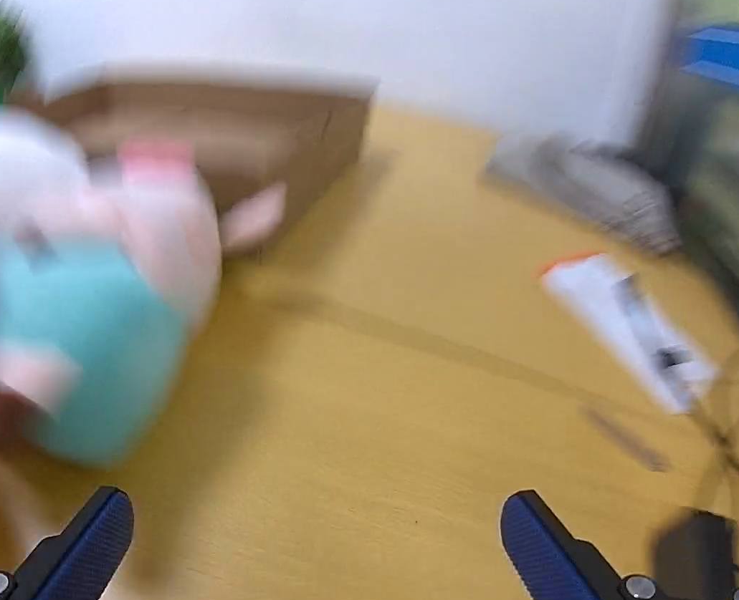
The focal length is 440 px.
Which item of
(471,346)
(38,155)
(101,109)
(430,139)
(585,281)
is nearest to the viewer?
(38,155)

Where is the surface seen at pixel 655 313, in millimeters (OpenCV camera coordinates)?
(316, 4, 414)

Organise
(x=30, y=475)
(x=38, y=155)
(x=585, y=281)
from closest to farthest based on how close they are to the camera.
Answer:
(x=30, y=475) < (x=38, y=155) < (x=585, y=281)

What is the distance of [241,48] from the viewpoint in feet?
3.043

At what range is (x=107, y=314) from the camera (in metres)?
0.140

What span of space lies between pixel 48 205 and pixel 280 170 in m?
0.170

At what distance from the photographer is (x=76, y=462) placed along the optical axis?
170 millimetres

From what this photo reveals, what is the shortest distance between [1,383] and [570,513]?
0.273 metres

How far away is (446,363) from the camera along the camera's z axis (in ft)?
0.926

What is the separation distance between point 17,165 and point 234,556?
0.773 feet

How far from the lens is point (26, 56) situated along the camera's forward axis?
93.6 centimetres

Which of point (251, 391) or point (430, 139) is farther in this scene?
point (430, 139)

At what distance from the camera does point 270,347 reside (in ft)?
0.859

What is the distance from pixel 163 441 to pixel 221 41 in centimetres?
105.5

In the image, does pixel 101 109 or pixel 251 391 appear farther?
pixel 101 109

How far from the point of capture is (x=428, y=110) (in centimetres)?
94.5

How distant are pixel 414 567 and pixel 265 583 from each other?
6.6 cm

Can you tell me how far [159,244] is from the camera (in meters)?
0.170

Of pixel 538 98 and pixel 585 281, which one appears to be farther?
pixel 538 98

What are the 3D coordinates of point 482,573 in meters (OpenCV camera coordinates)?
(0.056, 0.123, 0.171)

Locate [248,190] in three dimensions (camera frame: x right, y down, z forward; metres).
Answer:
(-0.079, -0.075, 0.283)

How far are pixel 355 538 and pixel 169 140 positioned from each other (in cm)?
54.3

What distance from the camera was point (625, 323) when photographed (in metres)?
0.367
